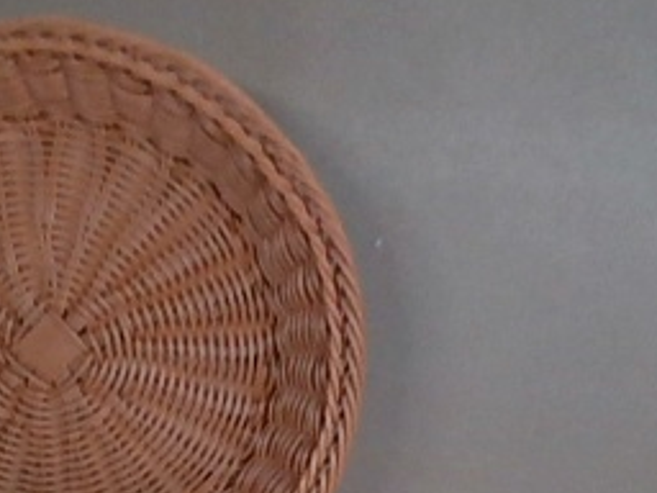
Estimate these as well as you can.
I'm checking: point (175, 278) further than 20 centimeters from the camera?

yes

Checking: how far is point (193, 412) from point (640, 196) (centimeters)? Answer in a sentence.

The Euclidean distance from point (193, 412) to point (640, 196) measures 24.2 centimeters.

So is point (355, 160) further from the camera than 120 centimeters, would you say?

no

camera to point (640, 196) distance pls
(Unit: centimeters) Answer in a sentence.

The distance from the camera to point (640, 196) is 51.9 centimeters.

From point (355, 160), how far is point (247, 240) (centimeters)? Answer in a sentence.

The distance of point (355, 160) from point (247, 240) is about 6.7 centimeters.

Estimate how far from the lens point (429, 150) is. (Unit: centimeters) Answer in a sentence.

The distance between the lens and point (429, 150) is 50.7 centimeters.

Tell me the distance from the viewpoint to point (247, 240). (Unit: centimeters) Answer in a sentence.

The photo places point (247, 240) at a depth of 48.2 centimeters.

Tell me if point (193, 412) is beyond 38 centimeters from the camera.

yes

